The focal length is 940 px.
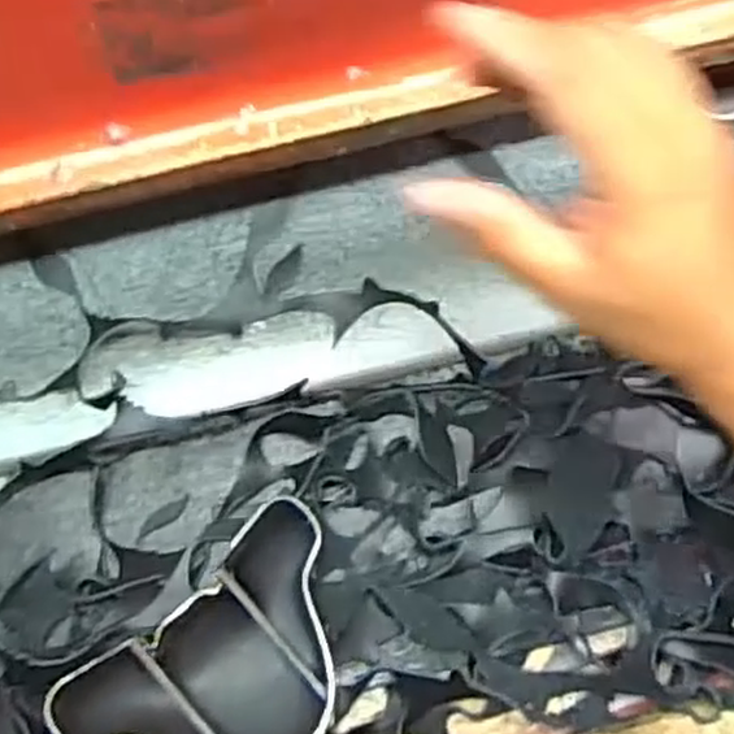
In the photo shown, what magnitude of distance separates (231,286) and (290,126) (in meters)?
0.092

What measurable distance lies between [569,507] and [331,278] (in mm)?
163

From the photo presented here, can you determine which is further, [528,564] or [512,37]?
[528,564]

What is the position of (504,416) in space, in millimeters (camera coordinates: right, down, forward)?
(71, 25, 482)

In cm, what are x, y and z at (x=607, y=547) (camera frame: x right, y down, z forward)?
(11.7, 8.8, 45.7)

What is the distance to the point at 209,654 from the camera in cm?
44.5

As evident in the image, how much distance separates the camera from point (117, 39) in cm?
35.1

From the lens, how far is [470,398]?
493 millimetres

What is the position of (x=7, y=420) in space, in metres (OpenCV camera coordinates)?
(-0.172, 0.025, 0.461)

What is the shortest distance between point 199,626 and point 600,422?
223 millimetres

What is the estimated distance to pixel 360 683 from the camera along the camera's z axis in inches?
17.49

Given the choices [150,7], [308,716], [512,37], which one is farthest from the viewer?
[308,716]

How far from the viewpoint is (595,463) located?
46.3 cm

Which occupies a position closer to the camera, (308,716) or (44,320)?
(308,716)

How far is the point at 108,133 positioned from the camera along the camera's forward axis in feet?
1.352

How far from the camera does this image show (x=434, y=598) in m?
0.447

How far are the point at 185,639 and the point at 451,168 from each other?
26.5 cm

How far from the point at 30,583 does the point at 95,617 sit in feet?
0.114

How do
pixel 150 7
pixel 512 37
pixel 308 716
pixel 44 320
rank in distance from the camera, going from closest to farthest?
pixel 512 37 → pixel 150 7 → pixel 308 716 → pixel 44 320

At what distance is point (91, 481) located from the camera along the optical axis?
480 mm

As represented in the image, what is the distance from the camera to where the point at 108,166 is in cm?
41.7

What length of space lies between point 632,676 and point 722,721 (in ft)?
0.137
